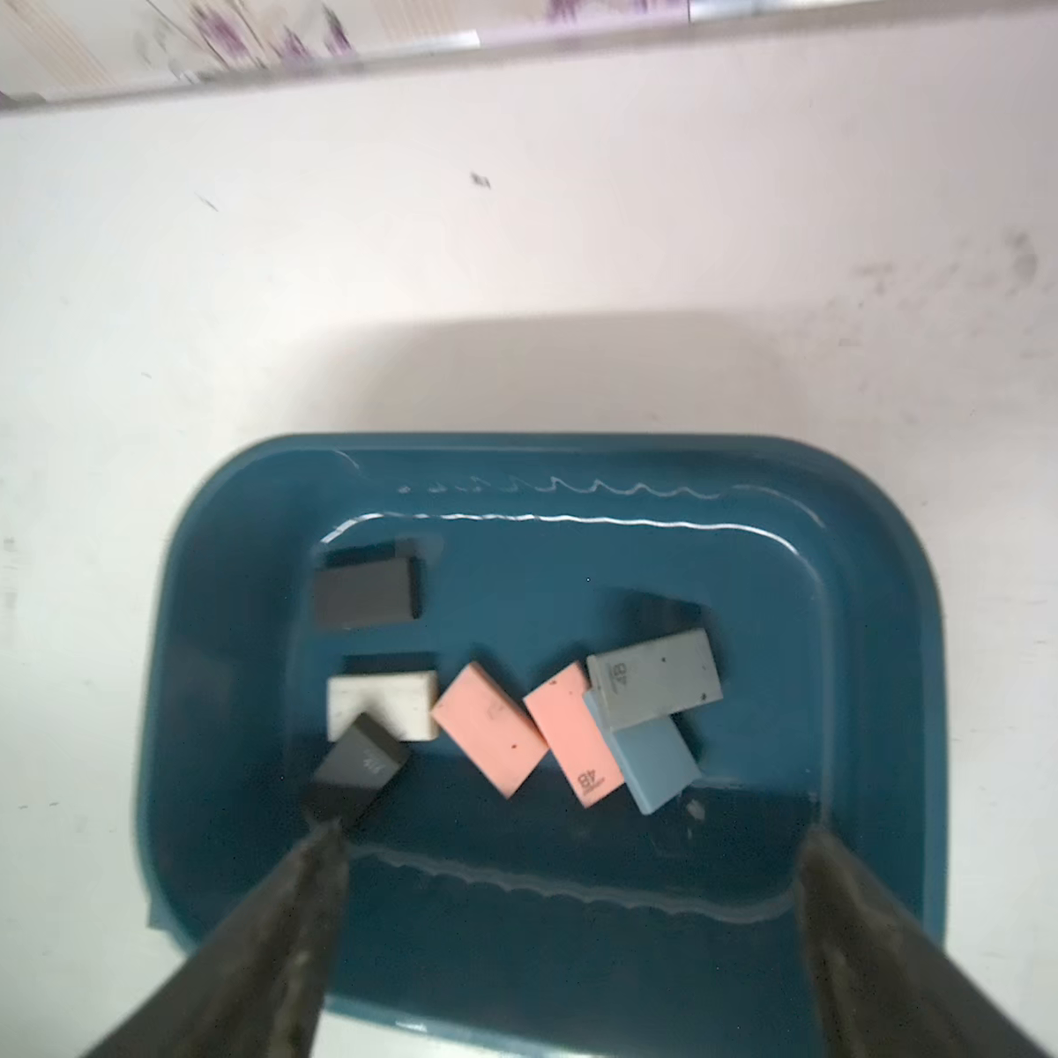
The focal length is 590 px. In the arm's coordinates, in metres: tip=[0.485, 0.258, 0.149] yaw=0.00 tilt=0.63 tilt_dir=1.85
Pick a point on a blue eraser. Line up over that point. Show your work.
Blue eraser: at (651, 751)
Spot straight below the gripper: (627, 732)
Error right in the image: about 0.007 m
Error up in the image: about -0.007 m
Image right, in the arm's axes = (cos(yaw), sin(yaw)) = (cos(0.00), sin(0.00)) = (1.000, 0.000)
Image up, in the arm's axes = (-sin(yaw), cos(yaw)) = (0.000, 1.000)
Move = error right * image right + error up * image up = 0.007 * (1.000, 0.000) + (-0.007) * (0.000, 1.000) = (0.007, -0.007) m
Target = tip + move = (0.485, 0.258) + (0.007, -0.007) = (0.492, 0.251) m
Distance to move = sqrt(0.007^2 + (-0.007)^2) = 0.010 m
Already lined up (within 0.02 m)? 0.010 < 0.02, so yes
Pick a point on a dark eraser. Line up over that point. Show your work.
Dark eraser: at (362, 597)
Spot straight below the gripper: (627, 732)
Error right in the image: about -0.111 m
Error up in the image: about 0.044 m
Image right, in the arm's axes = (cos(yaw), sin(yaw)) = (cos(0.00), sin(0.00)) = (1.000, 0.000)
Image up, in the arm's axes = (-sin(yaw), cos(yaw)) = (0.000, 1.000)
Move = error right * image right + error up * image up = -0.111 * (1.000, 0.000) + 0.044 * (0.000, 1.000) = (-0.111, 0.044) m
Target = tip + move = (0.485, 0.258) + (-0.111, 0.044) = (0.374, 0.302) m
Distance to move = sqrt((-0.111)^2 + 0.044^2) = 0.119 m
Already lined up (within 0.02 m)? 0.119 >= 0.02, so no
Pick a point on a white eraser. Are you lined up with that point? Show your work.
White eraser: at (398, 696)
Spot straight below the gripper: (627, 732)
Error right in the image: about -0.094 m
Error up in the image: about 0.007 m
Image right, in the arm's axes = (cos(yaw), sin(yaw)) = (cos(0.00), sin(0.00)) = (1.000, 0.000)
Image up, in the arm's axes = (-sin(yaw), cos(yaw)) = (0.000, 1.000)
Move = error right * image right + error up * image up = -0.094 * (1.000, 0.000) + 0.007 * (0.000, 1.000) = (-0.094, 0.007) m
Target = tip + move = (0.485, 0.258) + (-0.094, 0.007) = (0.391, 0.265) m
Distance to move = sqrt((-0.094)^2 + 0.007^2) = 0.094 m
Lined up (within 0.02 m)? 0.094 >= 0.02, so no
